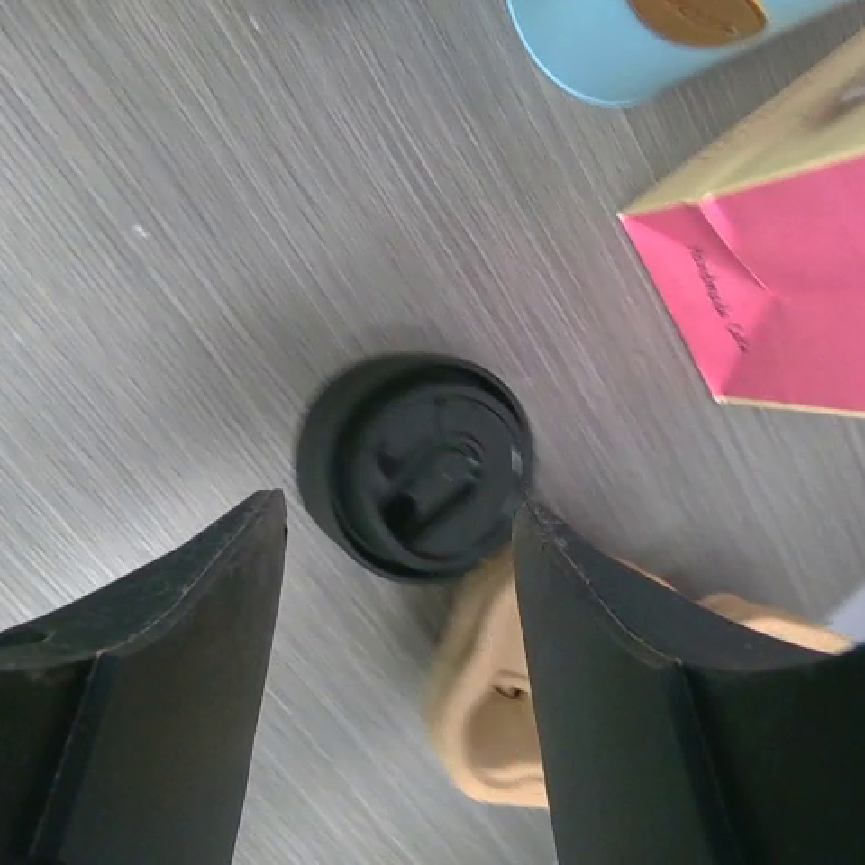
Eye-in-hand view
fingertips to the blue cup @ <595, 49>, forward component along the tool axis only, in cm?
20.8

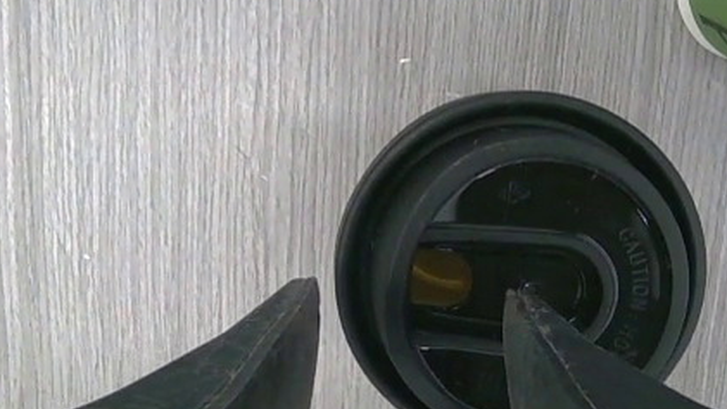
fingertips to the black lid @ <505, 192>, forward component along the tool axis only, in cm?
2.5

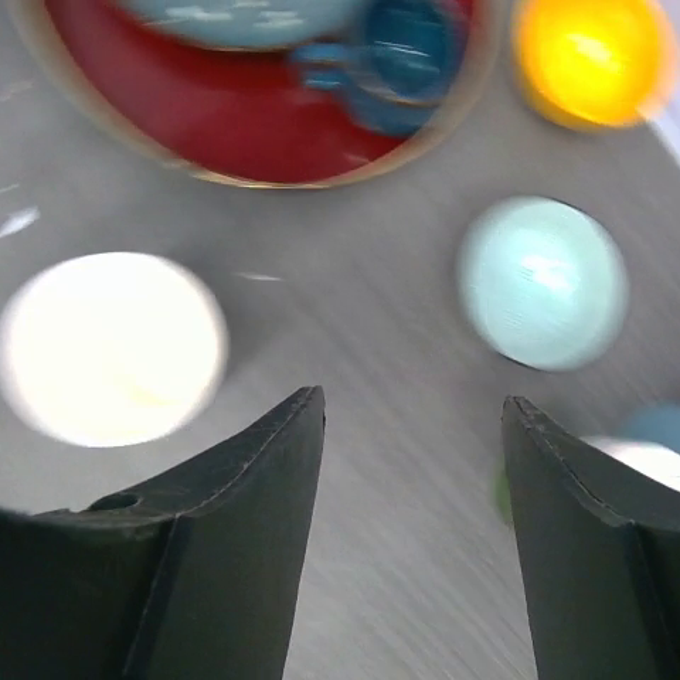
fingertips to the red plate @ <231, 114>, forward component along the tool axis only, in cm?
27.2

